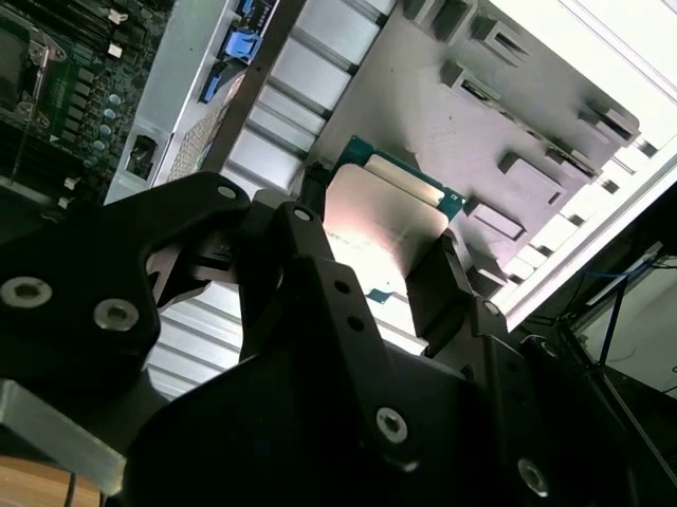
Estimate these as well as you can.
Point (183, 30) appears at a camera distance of 15.3 cm.
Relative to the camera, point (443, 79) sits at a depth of 31.2 cm.
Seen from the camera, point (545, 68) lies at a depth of 30.8 cm.
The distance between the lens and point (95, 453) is 5.7 cm.
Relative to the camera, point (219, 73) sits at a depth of 18.3 cm.
